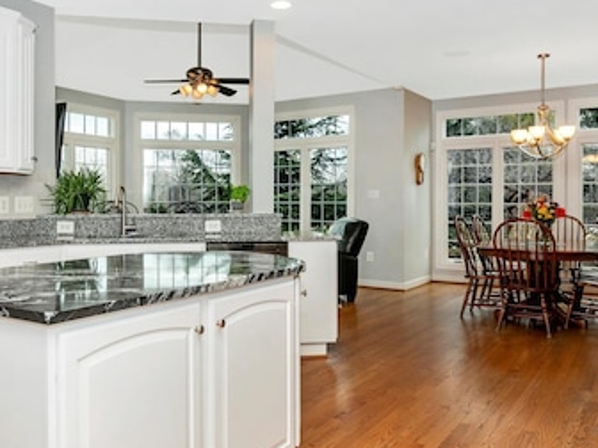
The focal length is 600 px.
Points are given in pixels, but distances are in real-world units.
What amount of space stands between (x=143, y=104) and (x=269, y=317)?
7.13m

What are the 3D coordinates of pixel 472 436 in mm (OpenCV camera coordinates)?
(814, 1015, 3073)

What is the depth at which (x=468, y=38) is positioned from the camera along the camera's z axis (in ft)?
17.5

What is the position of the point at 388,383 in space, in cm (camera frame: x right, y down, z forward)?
(54, 98, 388)

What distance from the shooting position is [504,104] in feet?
26.2

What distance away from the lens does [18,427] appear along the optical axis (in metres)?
1.44

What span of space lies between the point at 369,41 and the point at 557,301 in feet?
10.2

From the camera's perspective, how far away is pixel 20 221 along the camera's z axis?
4.00 metres

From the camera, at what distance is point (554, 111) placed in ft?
25.4

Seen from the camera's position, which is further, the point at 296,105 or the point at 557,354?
the point at 296,105

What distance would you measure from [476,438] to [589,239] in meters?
4.40

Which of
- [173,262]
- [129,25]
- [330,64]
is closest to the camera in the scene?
[173,262]

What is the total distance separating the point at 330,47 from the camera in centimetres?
557

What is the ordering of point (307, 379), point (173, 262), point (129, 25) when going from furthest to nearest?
point (129, 25) > point (307, 379) > point (173, 262)

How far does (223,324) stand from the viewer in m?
2.02

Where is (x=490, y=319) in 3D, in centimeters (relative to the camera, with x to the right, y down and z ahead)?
(179, 89, 606)

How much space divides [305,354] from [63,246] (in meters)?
1.91

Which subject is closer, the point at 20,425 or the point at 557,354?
the point at 20,425

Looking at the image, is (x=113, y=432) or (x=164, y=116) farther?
(x=164, y=116)

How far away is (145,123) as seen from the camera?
28.8ft

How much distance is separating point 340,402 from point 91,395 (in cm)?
218

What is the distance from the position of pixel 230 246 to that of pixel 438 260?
506cm

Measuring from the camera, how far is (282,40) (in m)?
5.24
